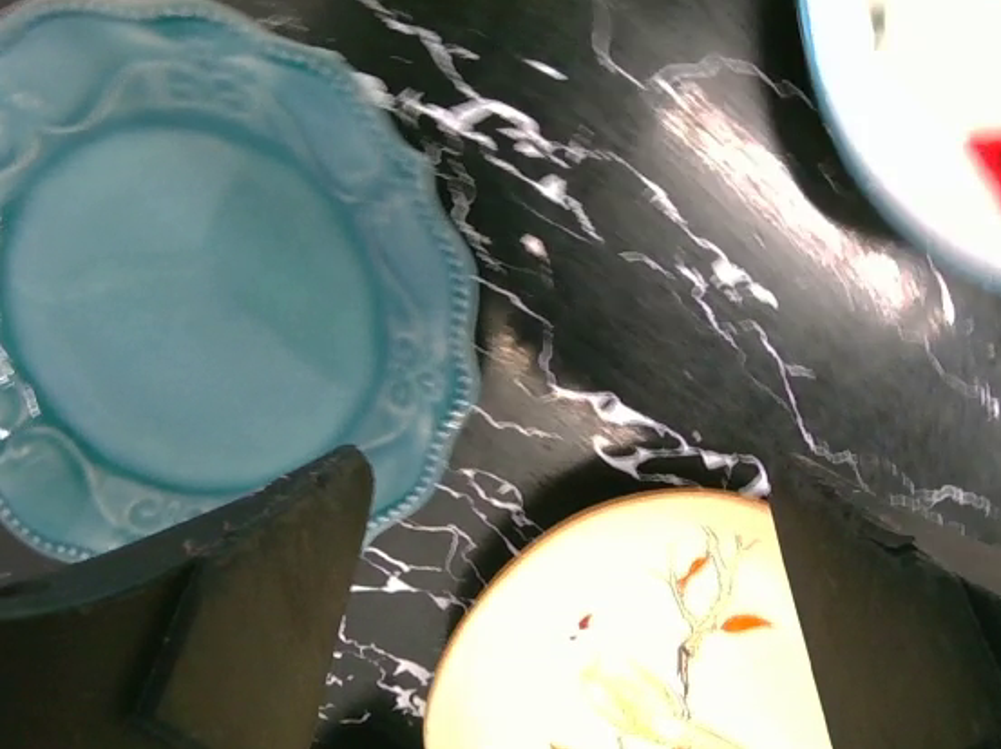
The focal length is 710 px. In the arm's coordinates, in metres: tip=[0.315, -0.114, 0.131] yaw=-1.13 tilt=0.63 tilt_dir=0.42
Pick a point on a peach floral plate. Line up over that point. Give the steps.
Peach floral plate: at (629, 666)
Spot straight below the gripper: (571, 352)
Error right in the image ≈ 0.025 m
Error up in the image ≈ -0.131 m
Image right, in the arm's axes = (cos(yaw), sin(yaw)) = (cos(-1.13), sin(-1.13)) = (0.427, -0.904)
Image up, in the arm's axes = (-sin(yaw), cos(yaw)) = (0.904, 0.427)
Move = error right × image right + error up × image up = 0.025 × (0.427, -0.904) + (-0.131) × (0.904, 0.427) = (-0.108, -0.079) m
Goal = tip + move = (0.315, -0.114) + (-0.108, -0.079) = (0.207, -0.193) m
Distance to move = √((-0.108)² + (-0.079)²) = 0.134 m
Already lined up (within 0.02 m)? 0.134 ≥ 0.02, so no
